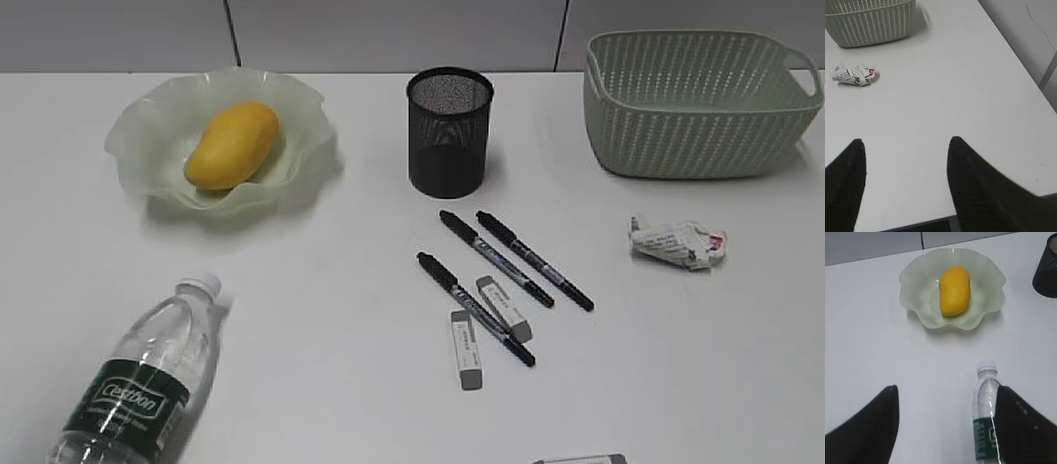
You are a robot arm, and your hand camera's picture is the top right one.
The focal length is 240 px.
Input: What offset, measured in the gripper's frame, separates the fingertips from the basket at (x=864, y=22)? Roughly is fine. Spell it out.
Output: Seven centimetres to the left / three centimetres up / thirty-eight centimetres forward.
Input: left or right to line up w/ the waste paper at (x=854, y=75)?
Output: Left.
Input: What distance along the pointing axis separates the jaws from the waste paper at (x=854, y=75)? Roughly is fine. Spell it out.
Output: Thirty-two centimetres.
